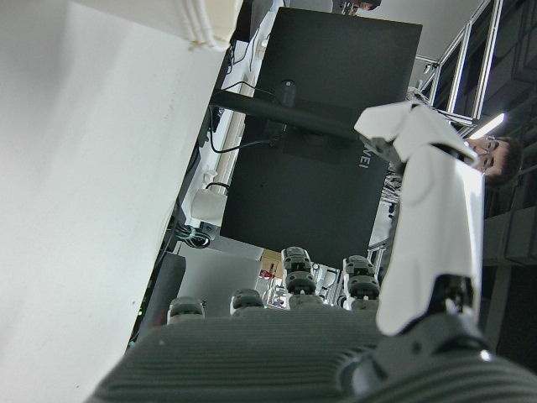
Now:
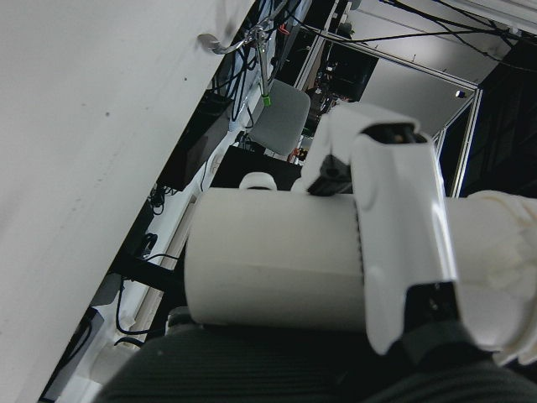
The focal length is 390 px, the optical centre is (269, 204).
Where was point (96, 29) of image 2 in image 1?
out of view
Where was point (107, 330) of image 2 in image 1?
[199, 176]
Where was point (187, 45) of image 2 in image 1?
out of view
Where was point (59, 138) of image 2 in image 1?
out of view
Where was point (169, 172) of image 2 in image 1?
[240, 24]
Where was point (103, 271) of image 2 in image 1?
[215, 78]
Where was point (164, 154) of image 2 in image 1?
out of view
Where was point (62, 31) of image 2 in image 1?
out of view
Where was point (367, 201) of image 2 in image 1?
moved
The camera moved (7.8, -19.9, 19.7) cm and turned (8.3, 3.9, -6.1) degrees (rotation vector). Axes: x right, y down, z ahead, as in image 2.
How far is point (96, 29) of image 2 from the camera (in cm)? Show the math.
Same point in image 1: out of view, so can't triangulate
Depth: about 28.6 cm
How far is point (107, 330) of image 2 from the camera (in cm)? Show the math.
Same point in image 1: (199, 176)
Lens distortion: small
Corrected for the turn = (199, 176) rotated by (-8.3, -3.9, 6.1) degrees = (172, 224)
Shift in y = 224 - 330 = -106 px
Pixels from centre = 224 - 204 = 20 px
Depth = (focal length * move down - pixels from centre * move ahead) / shift = (390 * (-19.9) - 20 * 19.7) / (-106) = (-7761 - 394) / (-106) = -8155 / (-106) = 76.9 cm
